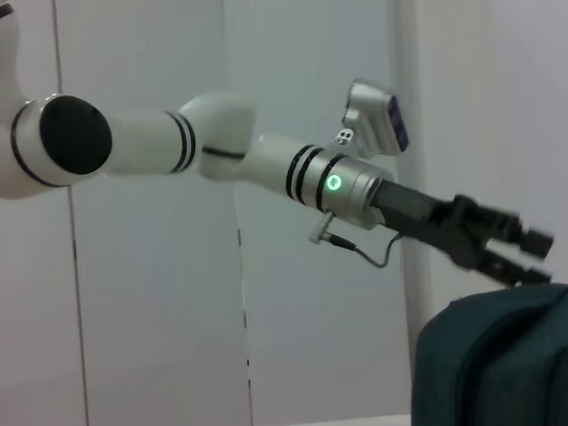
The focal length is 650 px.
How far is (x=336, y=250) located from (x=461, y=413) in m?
1.093

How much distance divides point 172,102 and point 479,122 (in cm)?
72.0

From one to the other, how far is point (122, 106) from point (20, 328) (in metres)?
0.547

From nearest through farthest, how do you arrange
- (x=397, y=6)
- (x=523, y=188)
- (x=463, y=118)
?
(x=523, y=188), (x=463, y=118), (x=397, y=6)

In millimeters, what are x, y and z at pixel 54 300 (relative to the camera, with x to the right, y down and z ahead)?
(-506, 194, 1432)

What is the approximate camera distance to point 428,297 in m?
1.439

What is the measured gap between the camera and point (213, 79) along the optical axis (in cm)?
149.0

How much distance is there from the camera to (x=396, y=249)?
4.788 feet

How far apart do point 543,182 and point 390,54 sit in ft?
1.986

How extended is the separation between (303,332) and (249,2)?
75.3cm

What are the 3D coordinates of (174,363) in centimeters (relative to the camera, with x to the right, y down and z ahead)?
(-24.8, 34.0, 147.2)

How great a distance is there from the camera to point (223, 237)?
4.911 feet

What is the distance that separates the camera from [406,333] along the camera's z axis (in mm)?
1465

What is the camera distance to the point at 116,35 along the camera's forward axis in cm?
150.0

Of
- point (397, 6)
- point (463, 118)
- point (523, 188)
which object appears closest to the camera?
point (523, 188)

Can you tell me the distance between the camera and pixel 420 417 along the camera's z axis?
1.321 ft

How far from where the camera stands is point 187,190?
4.921 ft

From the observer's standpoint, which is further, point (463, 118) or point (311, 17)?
point (311, 17)

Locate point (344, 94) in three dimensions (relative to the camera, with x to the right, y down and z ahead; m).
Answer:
(0.133, -0.261, 1.436)

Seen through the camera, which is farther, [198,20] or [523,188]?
[198,20]

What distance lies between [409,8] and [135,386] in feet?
3.331

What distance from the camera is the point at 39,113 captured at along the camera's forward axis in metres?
0.499
